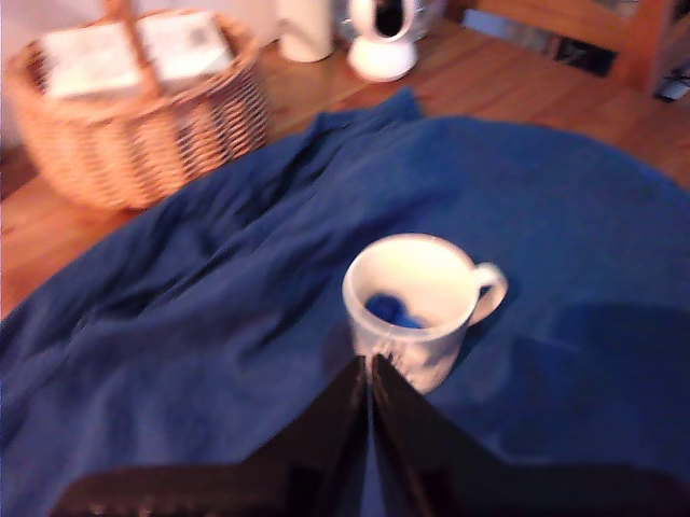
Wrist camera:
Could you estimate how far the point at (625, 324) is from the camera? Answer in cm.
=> 36.4 centimetres
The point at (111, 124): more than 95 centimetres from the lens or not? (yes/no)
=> No
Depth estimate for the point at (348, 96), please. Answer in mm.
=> 604 millimetres
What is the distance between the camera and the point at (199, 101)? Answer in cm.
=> 40.1 centimetres
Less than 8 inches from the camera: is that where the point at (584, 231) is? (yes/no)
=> No
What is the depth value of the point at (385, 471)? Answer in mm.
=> 102 millimetres
